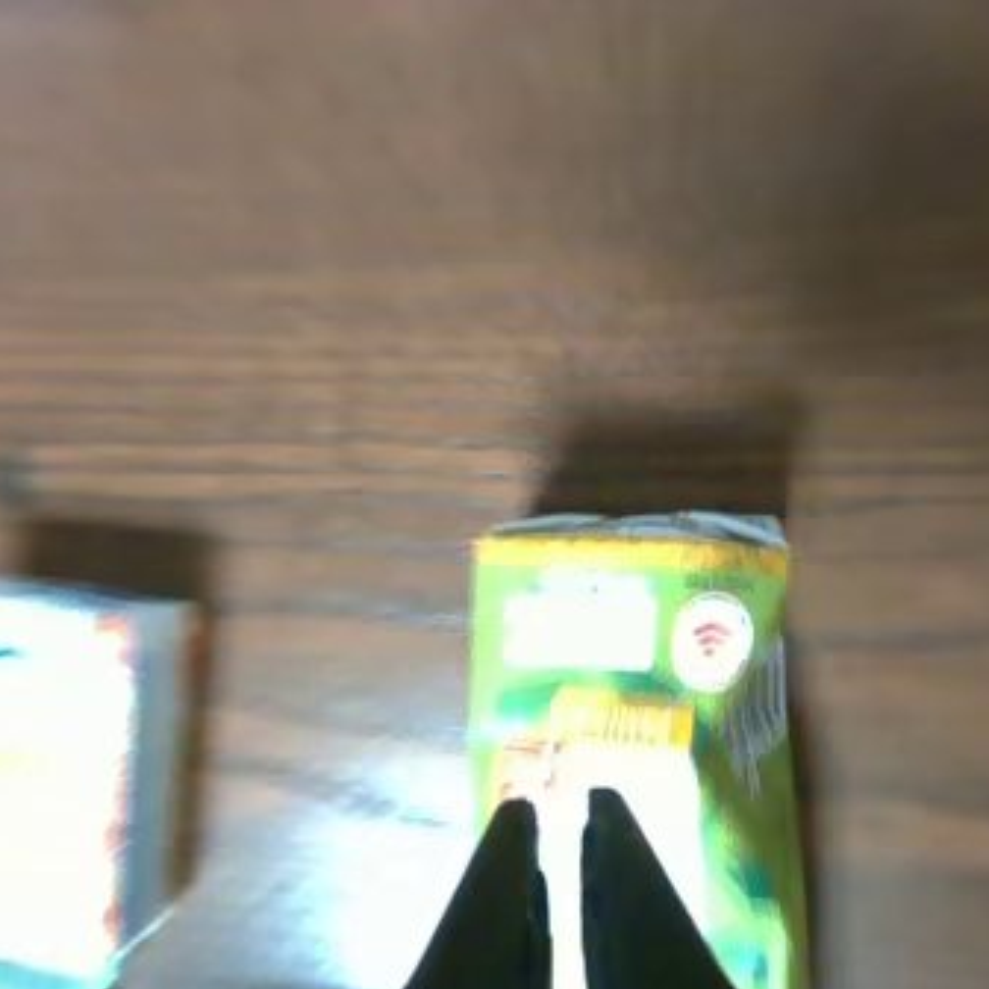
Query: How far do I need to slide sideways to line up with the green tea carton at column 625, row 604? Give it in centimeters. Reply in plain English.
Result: Compared with the fingertips, the green tea carton at column 625, row 604 sits off to the side by 1.4 cm right.
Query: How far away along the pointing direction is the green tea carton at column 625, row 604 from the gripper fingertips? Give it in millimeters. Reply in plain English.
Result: The approach-axis offset between the TCP and the green tea carton at column 625, row 604 is 68 mm.
